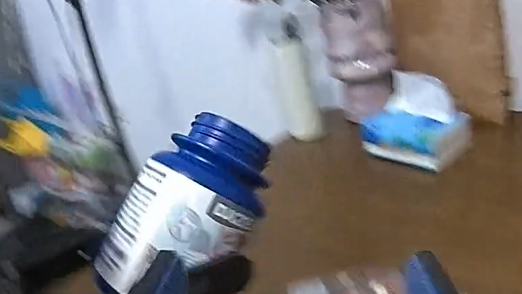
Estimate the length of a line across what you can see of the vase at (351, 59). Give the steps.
Actual size ~ 12.3 cm
Edge pixels: (329, 65), (392, 49)
Apparent size = sqrt((392 - 329)**2 + (65 - 49)**2) = 65 px
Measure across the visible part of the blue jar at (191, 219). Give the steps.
Actual size ~ 5.7 cm
Edge pixels: (133, 185), (240, 248)
Apparent size = sqrt((240 - 133)**2 + (248 - 185)**2) = 124 px
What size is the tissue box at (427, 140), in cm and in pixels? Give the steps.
Actual size ~ 17.1 cm
Edge pixels: (362, 139), (470, 142)
Apparent size = sqrt((470 - 362)**2 + (142 - 139)**2) = 108 px
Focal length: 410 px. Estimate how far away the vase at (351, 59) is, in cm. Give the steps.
Depth = focal length * actual size / apparent size = 410 * 12.3 / 65 = 77.6 cm
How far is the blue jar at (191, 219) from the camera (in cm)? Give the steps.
Depth = focal length * actual size / apparent size = 410 * 5.7 / 124 = 18.8 cm
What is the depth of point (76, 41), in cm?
175.9
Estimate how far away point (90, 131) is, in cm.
181.1
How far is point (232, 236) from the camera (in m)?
0.18
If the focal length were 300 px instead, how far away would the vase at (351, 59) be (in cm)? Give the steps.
Depth = focal length * actual size / apparent size = 300 * 12.3 / 65 = 56.8 cm
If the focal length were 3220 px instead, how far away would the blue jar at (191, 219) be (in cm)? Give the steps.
Depth = focal length * actual size / apparent size = 3220 * 5.7 / 124 = 148.0 cm
